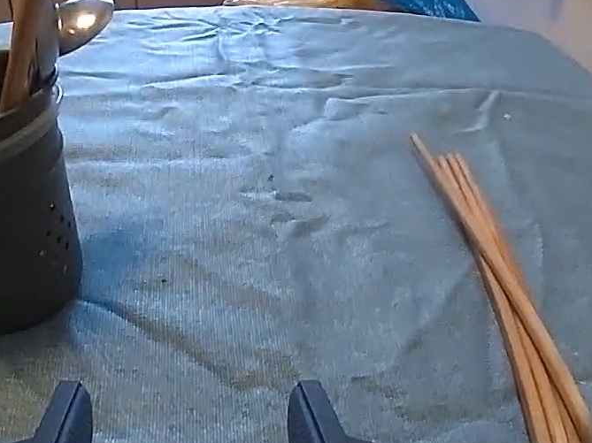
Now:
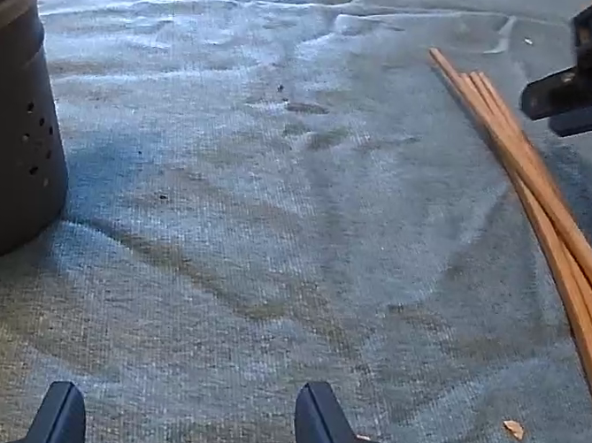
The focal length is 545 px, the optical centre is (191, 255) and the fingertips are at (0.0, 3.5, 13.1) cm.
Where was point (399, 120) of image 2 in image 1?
[376, 206]
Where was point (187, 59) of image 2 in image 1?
[188, 147]
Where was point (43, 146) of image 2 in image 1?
[62, 239]
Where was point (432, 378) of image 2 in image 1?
[386, 437]
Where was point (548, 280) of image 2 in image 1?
[499, 349]
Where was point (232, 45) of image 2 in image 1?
[229, 133]
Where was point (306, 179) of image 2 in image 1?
[288, 265]
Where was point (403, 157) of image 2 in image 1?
[376, 243]
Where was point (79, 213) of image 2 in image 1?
[92, 294]
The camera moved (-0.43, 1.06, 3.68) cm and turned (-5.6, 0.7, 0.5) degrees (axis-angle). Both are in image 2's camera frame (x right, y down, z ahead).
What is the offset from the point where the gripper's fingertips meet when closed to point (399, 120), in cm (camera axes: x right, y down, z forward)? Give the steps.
Match in image 1: (376, 206)
Lens distortion: too large to triangulate
Depth ≈ 24.9 cm
Right of the camera ≈ 10.3 cm
Down from the camera ≈ -6.7 cm
Offset = (right, down, depth) − fingertips = (10.3, -6.7, 24.9) − (0.0, 3.5, 13.1) = (10.3, -10.2, 11.8) cm
Is that point where the fingertips would close? no
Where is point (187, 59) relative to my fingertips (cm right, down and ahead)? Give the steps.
Match in image 1: (188, 147)
Lens distortion: too large to triangulate
Depth ≈ 29.2 cm
Right of the camera ≈ -0.3 cm
Down from the camera ≈ -11.0 cm
Offset = (right, down, depth) − fingertips = (-0.3, -11.0, 29.2) − (0.0, 3.5, 13.1) = (-0.3, -14.5, 16.1) cm
Is that point where the fingertips would close? no
